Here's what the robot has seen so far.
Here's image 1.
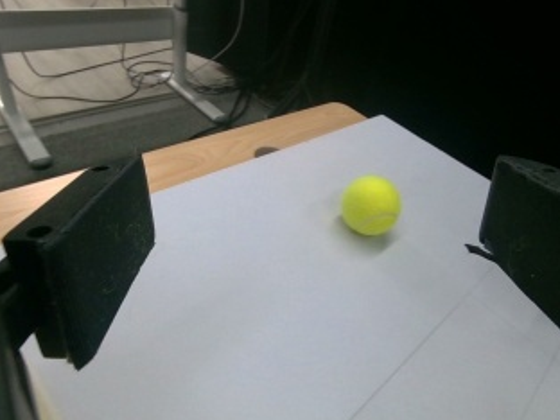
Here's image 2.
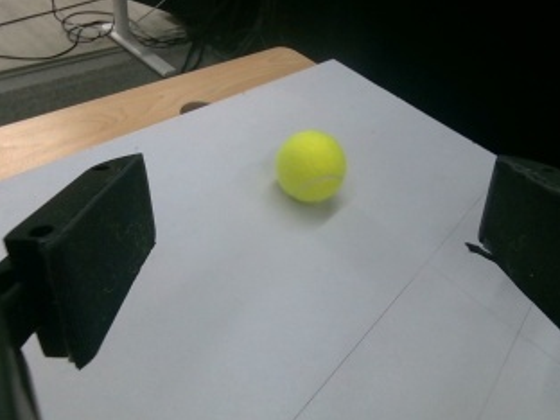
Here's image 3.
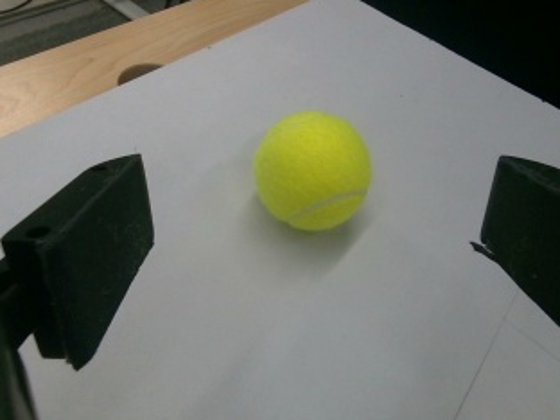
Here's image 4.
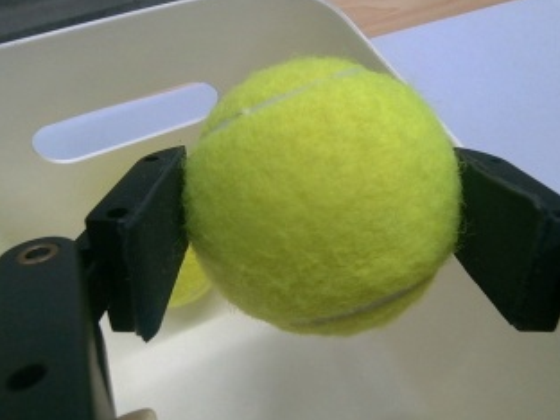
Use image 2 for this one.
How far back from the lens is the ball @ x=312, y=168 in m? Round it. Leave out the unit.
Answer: 0.3
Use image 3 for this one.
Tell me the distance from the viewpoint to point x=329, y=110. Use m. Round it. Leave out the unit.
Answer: 0.3
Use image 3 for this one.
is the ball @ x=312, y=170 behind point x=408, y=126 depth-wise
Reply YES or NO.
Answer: NO
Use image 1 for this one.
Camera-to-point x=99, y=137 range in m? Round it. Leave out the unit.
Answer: 1.7
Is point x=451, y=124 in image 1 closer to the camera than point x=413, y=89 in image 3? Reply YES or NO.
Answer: NO
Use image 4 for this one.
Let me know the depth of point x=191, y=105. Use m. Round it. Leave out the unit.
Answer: 0.3
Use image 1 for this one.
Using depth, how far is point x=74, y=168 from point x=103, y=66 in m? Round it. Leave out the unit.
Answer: 0.9
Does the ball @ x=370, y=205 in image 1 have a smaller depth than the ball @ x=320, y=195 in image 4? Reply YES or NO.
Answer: NO
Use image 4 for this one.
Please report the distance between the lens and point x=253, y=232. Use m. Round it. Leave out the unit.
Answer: 0.1
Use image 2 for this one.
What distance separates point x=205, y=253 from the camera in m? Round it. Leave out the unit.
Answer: 0.3
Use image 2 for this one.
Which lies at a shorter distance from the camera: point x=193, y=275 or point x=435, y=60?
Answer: point x=193, y=275
